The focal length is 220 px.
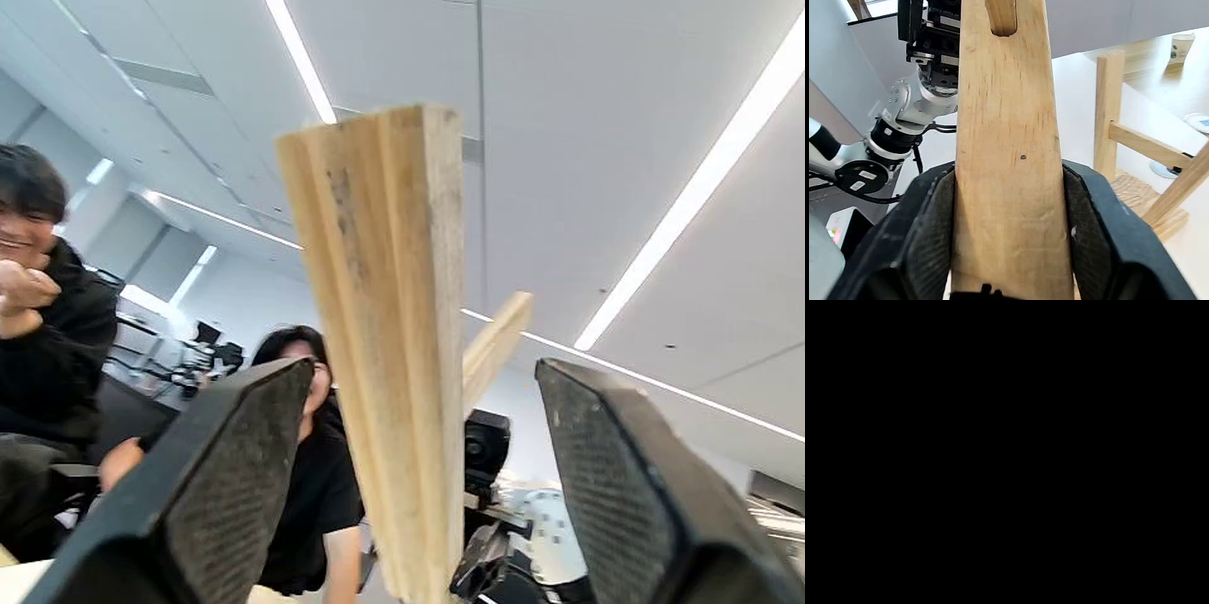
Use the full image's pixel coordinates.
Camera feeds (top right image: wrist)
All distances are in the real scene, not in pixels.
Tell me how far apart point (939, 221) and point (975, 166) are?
0.026 meters

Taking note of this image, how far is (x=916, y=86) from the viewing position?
288mm

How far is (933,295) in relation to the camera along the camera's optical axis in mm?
61

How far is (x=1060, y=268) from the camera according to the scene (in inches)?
2.79

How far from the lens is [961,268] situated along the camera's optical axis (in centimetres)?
7.3

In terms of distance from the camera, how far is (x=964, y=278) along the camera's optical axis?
2.84 inches

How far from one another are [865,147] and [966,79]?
12.45 inches

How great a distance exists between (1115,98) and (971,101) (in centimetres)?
27.3

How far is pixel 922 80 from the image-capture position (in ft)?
0.900

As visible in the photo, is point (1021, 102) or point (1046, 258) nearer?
point (1046, 258)

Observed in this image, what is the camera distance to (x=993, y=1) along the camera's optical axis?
0.310 feet

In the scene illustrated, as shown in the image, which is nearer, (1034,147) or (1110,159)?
(1034,147)

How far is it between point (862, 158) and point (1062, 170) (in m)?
0.349

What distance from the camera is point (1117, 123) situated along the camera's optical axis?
0.319 meters

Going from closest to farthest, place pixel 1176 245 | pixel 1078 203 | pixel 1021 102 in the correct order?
pixel 1078 203, pixel 1021 102, pixel 1176 245

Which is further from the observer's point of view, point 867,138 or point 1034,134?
point 867,138

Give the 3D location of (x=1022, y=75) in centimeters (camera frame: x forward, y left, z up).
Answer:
(9.9, -0.6, 3.3)

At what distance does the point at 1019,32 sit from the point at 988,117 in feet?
0.147

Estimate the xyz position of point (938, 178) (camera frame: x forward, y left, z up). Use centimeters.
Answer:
(7.4, 2.4, -1.0)

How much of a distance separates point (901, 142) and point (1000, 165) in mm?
294

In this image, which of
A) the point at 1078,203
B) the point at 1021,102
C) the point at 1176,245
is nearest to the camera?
the point at 1078,203

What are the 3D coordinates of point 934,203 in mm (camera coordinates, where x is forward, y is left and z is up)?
(66, 23, -17)

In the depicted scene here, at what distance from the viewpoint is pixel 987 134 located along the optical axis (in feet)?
0.298
